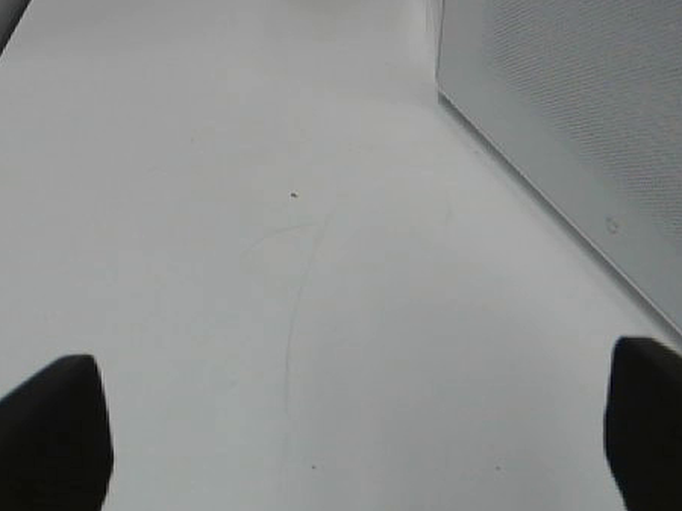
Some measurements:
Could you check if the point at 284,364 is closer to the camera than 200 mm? No.
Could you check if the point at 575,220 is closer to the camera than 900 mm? Yes.
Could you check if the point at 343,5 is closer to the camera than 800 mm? Yes.
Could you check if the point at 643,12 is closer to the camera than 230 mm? No.
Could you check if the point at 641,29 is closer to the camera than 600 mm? Yes.
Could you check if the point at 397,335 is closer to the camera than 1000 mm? Yes.
